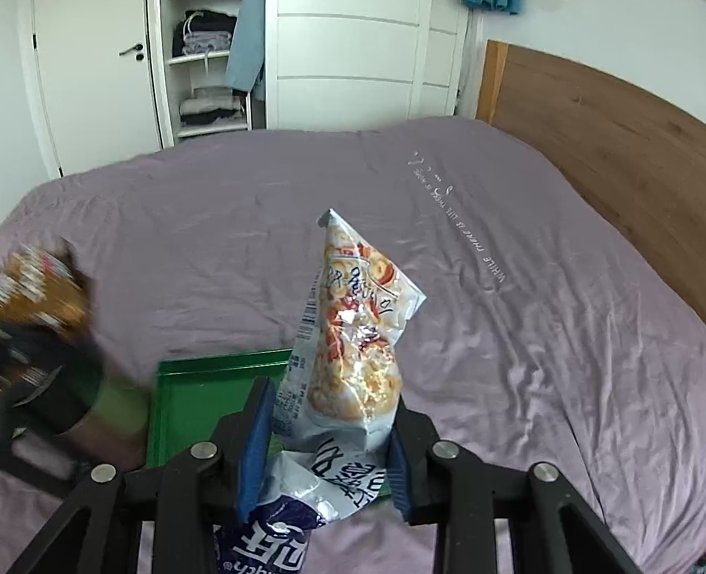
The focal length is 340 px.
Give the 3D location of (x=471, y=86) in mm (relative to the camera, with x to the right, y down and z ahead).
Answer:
(585, -955, 1364)

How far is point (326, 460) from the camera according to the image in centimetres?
9.3

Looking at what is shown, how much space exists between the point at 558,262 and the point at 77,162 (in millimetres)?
2523

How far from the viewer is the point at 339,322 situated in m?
0.103

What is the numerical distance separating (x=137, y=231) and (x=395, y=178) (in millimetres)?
655

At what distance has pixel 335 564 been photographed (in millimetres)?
276

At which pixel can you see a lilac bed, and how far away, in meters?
(528, 314), 0.527 meters

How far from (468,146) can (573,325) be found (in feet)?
2.205

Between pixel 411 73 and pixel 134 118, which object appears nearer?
pixel 411 73

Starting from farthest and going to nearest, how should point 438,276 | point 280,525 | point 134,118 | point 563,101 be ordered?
1. point 134,118
2. point 563,101
3. point 438,276
4. point 280,525

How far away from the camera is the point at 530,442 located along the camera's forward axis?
0.393 metres

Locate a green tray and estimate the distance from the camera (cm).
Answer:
(206, 397), 41.8 cm

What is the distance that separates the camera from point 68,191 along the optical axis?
0.787 meters

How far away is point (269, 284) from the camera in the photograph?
1.835 feet

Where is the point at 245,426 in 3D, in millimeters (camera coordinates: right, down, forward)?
(-29, 38, 84)

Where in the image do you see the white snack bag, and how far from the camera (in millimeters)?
[356, 347], 100 millimeters

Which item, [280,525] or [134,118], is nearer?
[280,525]

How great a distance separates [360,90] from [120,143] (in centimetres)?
150.2

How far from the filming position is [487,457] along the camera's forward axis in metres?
0.381

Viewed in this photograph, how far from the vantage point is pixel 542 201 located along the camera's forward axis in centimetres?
71.9
